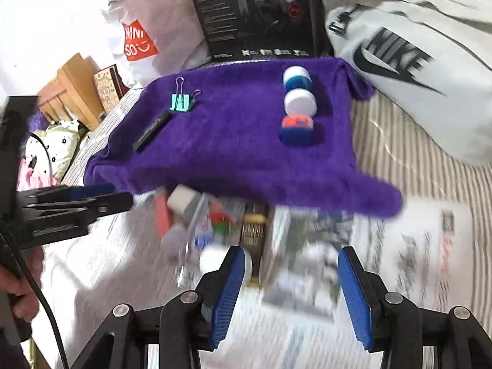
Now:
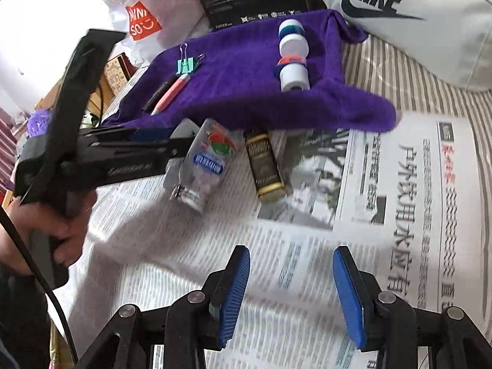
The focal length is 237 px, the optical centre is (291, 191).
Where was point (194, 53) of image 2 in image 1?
[191, 88]
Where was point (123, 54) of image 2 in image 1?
[115, 66]
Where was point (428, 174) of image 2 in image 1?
[425, 268]
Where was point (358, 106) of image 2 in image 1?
[366, 192]
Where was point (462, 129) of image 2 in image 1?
[463, 219]
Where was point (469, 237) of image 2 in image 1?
hidden
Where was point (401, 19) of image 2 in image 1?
[418, 86]
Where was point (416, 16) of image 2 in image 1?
[436, 89]
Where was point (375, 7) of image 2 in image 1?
[391, 67]
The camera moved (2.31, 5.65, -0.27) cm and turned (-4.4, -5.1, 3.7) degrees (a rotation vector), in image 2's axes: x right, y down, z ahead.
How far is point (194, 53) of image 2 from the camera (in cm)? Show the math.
In image 1: (191, 88)
Lens distortion: too large to triangulate
Depth ≈ 34.8 cm
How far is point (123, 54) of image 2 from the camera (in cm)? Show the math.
In image 1: (115, 66)
Lens distortion: too large to triangulate
Depth ≈ 59.5 cm
